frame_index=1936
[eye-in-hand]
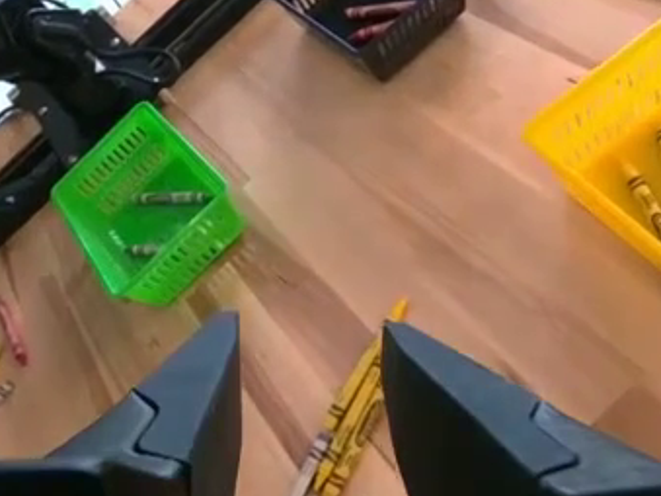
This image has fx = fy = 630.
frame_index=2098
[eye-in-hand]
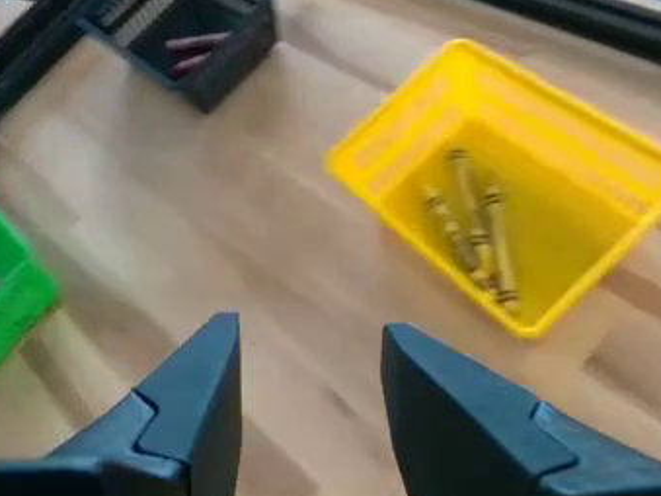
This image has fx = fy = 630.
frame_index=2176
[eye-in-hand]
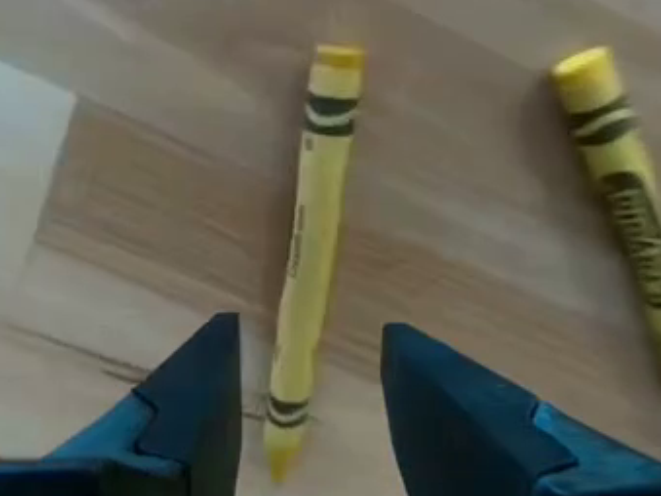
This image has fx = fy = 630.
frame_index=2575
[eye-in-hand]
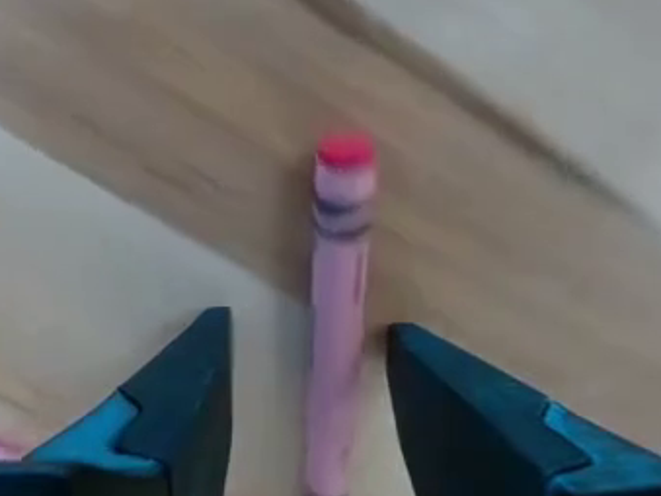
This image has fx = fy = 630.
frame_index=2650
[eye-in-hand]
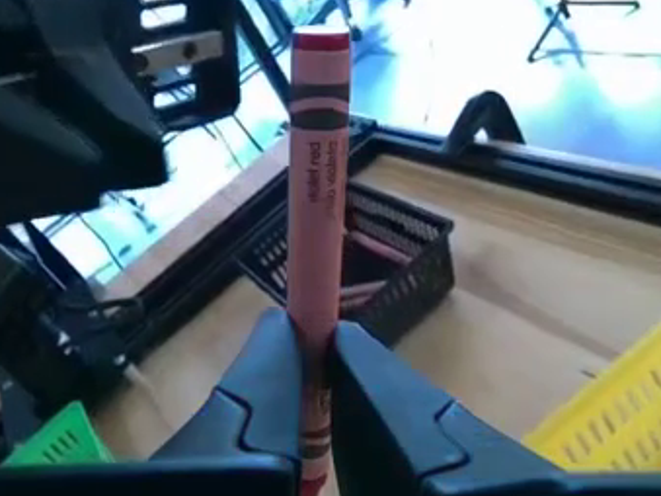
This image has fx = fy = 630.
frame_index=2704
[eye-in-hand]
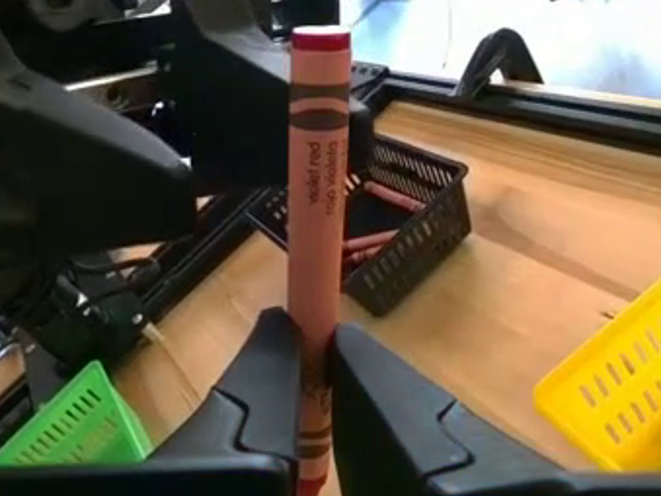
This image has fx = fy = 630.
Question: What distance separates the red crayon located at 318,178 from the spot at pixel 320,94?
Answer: 1.2 centimetres

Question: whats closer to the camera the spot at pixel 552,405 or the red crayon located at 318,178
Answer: the red crayon located at 318,178

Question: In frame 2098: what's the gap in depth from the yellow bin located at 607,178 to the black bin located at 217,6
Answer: 18.4 centimetres

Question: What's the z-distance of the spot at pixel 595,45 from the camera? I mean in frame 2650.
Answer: 226.3 centimetres

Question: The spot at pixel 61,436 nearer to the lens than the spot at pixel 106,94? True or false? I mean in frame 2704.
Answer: false

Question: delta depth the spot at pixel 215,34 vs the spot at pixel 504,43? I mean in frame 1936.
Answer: 14.0 centimetres

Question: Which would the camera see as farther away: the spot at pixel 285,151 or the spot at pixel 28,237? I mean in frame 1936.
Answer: the spot at pixel 28,237

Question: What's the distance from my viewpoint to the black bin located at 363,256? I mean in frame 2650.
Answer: 51.0 centimetres

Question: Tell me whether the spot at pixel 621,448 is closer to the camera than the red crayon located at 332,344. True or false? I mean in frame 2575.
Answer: true

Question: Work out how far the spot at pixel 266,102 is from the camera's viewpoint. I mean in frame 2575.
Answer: 8.8 centimetres

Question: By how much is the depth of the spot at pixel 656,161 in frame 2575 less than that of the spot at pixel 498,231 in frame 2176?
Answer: 2.8 centimetres

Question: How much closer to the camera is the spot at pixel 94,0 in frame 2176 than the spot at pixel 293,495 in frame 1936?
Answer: 26.5 centimetres

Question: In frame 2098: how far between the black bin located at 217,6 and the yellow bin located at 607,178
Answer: 35.0 centimetres

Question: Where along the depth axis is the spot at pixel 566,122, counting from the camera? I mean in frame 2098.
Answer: 34.7 centimetres

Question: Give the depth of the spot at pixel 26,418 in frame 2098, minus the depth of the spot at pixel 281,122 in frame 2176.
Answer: 29.7 centimetres

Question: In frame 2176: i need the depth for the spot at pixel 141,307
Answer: 12.8 centimetres

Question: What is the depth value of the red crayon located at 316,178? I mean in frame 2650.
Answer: 9.2 centimetres

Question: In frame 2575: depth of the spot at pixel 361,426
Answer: 11.9 centimetres

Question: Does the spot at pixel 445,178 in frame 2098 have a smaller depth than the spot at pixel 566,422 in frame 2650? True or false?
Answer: false

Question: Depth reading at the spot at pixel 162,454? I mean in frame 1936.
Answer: 6.0 centimetres

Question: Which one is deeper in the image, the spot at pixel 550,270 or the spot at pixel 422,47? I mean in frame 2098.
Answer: the spot at pixel 422,47

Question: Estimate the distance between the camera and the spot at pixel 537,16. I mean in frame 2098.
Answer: 43.6 centimetres

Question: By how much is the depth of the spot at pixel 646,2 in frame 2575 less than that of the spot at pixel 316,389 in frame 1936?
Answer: 31.6 centimetres

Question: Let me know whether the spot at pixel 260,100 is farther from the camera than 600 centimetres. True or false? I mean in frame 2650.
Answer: false

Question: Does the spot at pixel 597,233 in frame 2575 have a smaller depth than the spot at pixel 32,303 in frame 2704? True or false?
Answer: true

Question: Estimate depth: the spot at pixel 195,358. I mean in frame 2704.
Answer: 49.1 centimetres

